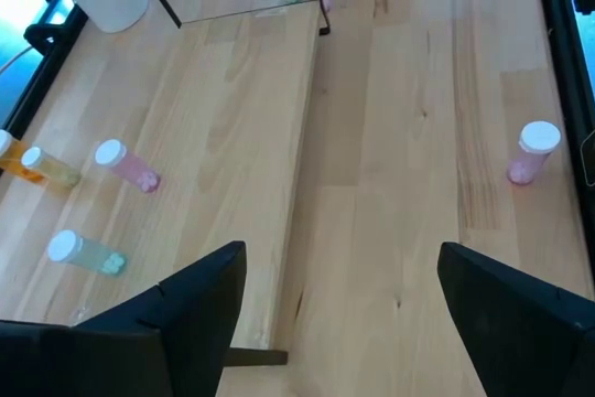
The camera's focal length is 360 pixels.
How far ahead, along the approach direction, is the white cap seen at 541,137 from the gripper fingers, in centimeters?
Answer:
Looks like 17.6 centimeters.
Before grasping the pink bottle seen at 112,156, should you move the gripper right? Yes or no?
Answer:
No
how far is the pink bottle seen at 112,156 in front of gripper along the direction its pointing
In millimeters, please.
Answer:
Approx. 217 millimeters.
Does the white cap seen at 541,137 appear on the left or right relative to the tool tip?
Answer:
From what I can see, right.
